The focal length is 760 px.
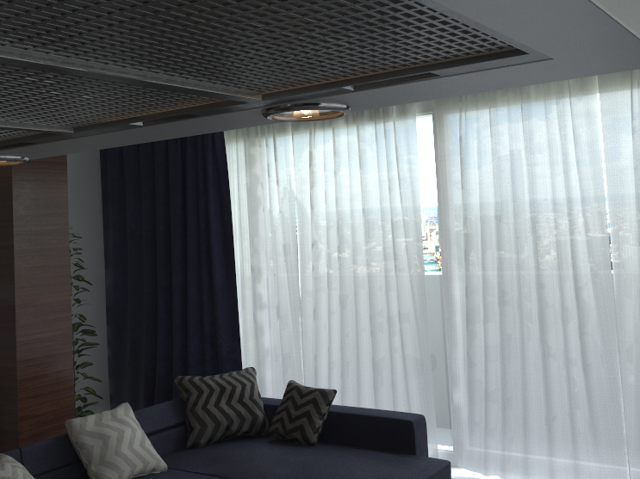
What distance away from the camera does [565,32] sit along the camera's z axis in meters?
0.29

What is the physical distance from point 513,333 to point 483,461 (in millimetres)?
885

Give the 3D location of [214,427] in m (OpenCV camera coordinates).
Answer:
(-0.69, 1.24, 5.16)

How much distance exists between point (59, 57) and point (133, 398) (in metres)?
7.12

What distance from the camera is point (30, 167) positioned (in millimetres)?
5410

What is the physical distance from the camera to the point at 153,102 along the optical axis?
426 millimetres

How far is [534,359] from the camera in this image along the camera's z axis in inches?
196

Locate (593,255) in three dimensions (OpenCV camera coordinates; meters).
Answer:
(1.68, 0.10, 4.68)

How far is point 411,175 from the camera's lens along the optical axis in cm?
541

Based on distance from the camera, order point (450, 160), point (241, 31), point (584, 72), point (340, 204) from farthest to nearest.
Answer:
point (340, 204) → point (450, 160) → point (584, 72) → point (241, 31)

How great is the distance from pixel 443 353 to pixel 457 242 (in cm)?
83

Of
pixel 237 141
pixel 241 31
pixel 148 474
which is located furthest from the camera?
pixel 237 141

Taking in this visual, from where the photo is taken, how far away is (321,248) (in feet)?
19.4

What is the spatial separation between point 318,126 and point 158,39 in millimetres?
5653

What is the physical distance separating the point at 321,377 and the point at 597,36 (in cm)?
577

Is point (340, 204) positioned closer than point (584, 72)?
No

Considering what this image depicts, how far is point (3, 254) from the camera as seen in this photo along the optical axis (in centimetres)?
537

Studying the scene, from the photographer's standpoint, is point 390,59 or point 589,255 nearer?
point 390,59

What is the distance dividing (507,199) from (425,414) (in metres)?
1.64

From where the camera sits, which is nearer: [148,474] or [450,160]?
[148,474]

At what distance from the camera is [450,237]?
5.21 metres

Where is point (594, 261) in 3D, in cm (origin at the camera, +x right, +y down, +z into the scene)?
(169, 14, 468)

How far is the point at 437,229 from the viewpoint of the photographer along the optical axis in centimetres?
546
